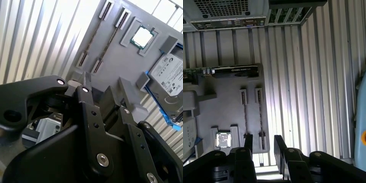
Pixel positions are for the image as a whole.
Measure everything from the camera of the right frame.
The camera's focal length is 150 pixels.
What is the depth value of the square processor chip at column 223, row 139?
35.1cm
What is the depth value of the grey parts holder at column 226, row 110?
35.9cm
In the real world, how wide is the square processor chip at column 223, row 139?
3.5cm
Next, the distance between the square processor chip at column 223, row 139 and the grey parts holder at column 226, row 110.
6.9cm
